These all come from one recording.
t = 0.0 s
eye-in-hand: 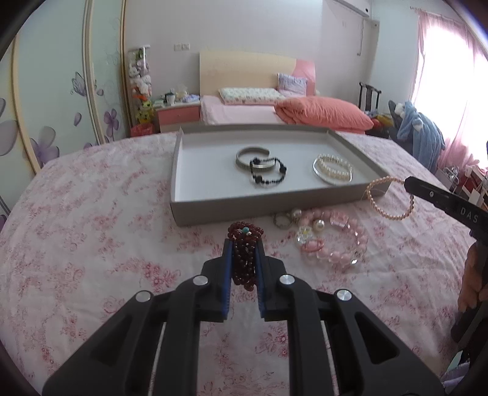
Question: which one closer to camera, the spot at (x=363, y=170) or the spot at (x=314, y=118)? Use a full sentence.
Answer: In the comparison between the spot at (x=363, y=170) and the spot at (x=314, y=118), the closer to the camera is the spot at (x=363, y=170).

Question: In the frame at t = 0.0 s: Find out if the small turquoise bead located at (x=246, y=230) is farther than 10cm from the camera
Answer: yep

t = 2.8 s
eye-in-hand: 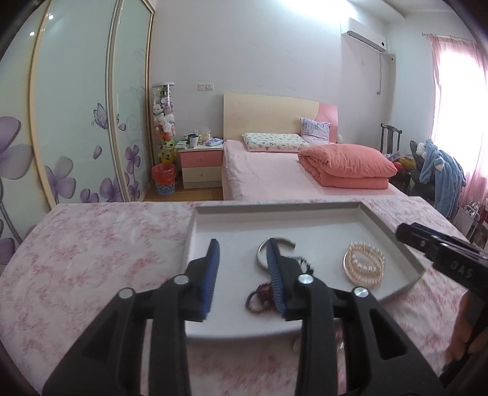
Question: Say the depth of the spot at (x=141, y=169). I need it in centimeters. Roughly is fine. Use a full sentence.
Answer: The estimated depth of the spot at (x=141, y=169) from the camera is 172cm.

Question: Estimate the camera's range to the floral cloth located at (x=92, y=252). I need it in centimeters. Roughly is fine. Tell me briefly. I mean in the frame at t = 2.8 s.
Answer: The depth of the floral cloth located at (x=92, y=252) is 22cm.

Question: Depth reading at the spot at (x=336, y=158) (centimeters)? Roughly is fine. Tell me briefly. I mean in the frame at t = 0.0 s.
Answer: The depth at the spot at (x=336, y=158) is 31cm.

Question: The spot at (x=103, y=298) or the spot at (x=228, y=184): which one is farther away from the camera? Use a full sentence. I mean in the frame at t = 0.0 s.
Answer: Comparing how far the spot at (x=103, y=298) and the spot at (x=228, y=184) are from the camera, the farther is the spot at (x=228, y=184).

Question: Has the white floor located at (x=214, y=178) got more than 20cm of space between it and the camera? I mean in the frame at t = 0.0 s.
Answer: yep

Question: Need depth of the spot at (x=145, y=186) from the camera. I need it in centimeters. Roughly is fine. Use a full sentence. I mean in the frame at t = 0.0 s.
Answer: The distance from the camera to the spot at (x=145, y=186) is 23cm.

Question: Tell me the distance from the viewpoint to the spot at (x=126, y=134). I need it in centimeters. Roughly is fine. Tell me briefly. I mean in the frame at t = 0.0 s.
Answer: The depth of the spot at (x=126, y=134) is 170cm.

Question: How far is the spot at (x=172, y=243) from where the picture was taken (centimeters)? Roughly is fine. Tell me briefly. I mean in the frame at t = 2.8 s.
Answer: The depth at the spot at (x=172, y=243) is 26cm.

